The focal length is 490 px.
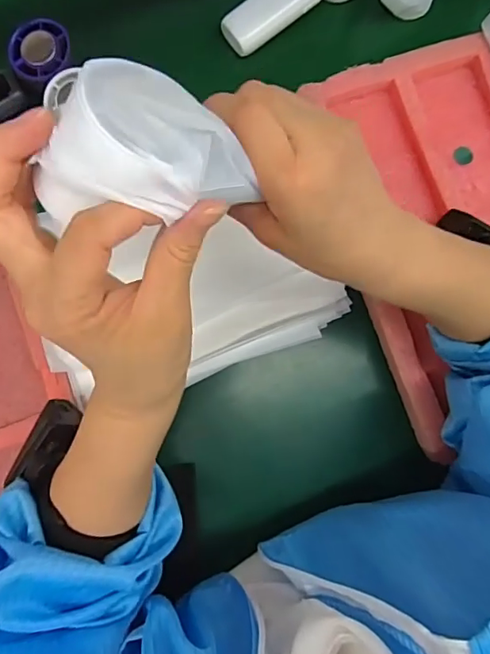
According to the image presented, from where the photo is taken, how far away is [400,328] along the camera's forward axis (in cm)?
40.8

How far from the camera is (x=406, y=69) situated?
0.429 meters

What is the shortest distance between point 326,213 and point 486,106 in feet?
0.985

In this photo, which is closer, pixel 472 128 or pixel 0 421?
pixel 0 421

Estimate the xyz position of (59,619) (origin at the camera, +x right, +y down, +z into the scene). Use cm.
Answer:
(-10.6, 16.4, 27.9)

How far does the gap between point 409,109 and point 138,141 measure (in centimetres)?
33.8

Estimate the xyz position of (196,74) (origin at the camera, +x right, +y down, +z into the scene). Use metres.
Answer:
(-0.066, -0.339, 0.631)

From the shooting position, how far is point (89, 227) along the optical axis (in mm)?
175

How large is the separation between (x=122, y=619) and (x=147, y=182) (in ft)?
0.862

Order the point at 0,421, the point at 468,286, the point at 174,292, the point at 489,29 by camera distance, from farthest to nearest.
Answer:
the point at 489,29 → the point at 0,421 → the point at 468,286 → the point at 174,292

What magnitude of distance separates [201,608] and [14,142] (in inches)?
11.08

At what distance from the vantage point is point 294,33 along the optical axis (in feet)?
1.542

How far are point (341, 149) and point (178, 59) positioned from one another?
47.8cm

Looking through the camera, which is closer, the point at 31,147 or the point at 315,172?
the point at 31,147

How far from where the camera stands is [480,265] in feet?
1.061

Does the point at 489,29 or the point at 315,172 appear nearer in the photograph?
the point at 315,172

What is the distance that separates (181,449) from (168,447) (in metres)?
0.011

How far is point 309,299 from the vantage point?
413 millimetres

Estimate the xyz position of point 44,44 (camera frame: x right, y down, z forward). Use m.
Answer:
(-0.166, -0.233, 0.376)

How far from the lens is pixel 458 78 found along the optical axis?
0.445 meters

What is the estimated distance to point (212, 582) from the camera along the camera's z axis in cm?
34.0

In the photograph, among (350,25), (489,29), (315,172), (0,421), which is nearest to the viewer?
(315,172)

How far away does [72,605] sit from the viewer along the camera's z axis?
288mm
